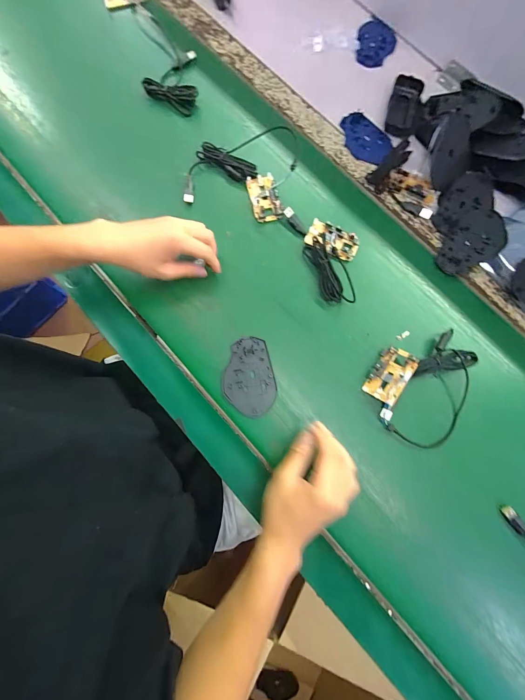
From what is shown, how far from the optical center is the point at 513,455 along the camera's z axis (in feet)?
1.304

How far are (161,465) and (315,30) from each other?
802mm

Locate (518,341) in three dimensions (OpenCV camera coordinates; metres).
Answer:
(0.388, -0.012, 0.433)

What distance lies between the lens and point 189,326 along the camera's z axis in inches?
16.89

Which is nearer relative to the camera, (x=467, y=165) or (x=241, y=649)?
(x=241, y=649)

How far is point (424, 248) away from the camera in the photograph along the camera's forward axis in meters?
0.458

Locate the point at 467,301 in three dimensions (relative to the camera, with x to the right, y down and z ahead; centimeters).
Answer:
(32.1, -7.6, 44.6)

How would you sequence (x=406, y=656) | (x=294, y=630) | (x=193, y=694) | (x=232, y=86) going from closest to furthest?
1. (x=193, y=694)
2. (x=406, y=656)
3. (x=294, y=630)
4. (x=232, y=86)

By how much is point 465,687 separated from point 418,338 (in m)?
0.445

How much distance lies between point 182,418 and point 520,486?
46.6 centimetres

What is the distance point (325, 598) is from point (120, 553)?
26.3cm

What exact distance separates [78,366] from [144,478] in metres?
0.184

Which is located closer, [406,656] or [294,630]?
[406,656]

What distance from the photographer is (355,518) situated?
0.373m

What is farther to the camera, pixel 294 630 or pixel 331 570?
pixel 294 630

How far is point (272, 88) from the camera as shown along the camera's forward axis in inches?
20.15

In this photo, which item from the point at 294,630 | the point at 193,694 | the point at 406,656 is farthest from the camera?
the point at 294,630

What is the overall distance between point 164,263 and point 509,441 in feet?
1.758

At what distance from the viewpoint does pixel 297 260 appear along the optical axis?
0.444m

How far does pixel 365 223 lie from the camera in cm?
46.2

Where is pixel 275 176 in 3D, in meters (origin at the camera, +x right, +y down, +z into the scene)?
(0.022, -0.285, 0.469)

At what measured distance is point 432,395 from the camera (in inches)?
15.97

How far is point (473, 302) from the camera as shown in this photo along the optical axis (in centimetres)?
44.6
